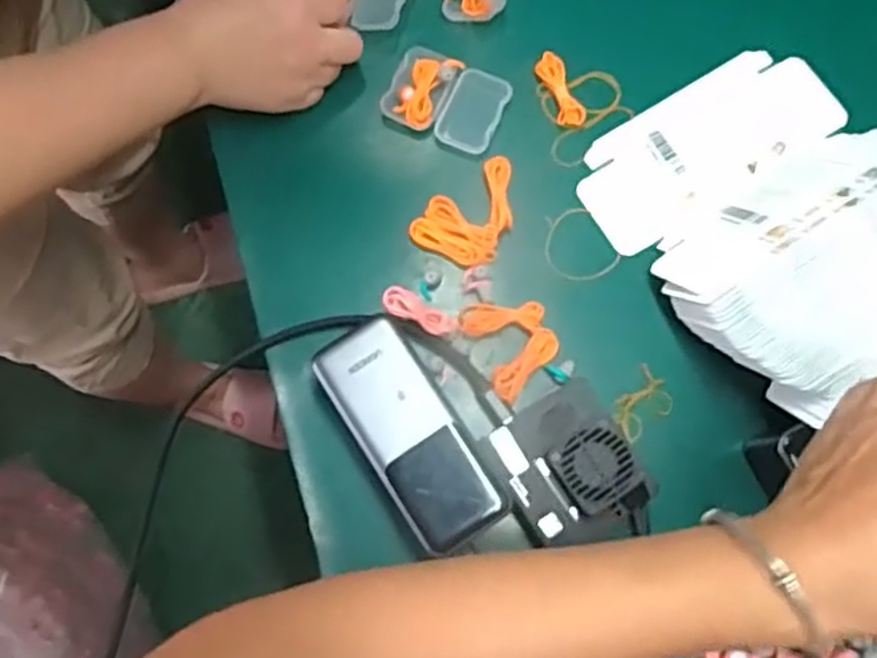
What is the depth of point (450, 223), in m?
0.52
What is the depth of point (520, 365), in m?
0.49
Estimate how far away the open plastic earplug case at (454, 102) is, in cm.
54.6
